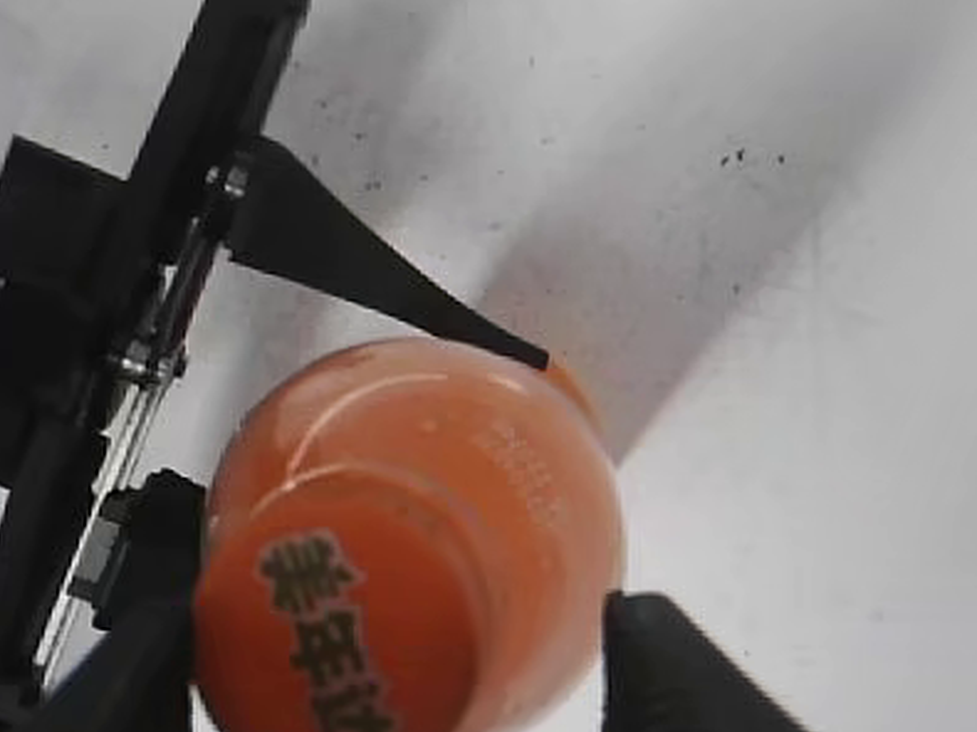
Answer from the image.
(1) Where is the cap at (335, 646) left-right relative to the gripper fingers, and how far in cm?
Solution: left 0.7
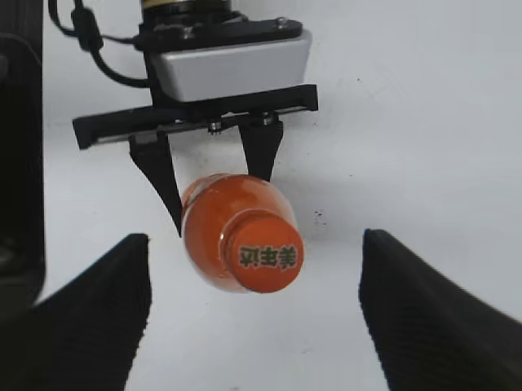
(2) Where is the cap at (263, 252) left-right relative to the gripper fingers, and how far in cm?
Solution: right 0.2
